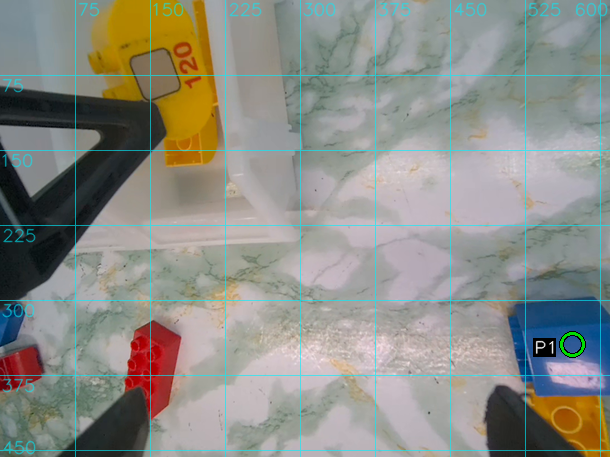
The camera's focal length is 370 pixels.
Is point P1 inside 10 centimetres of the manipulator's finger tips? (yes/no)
no
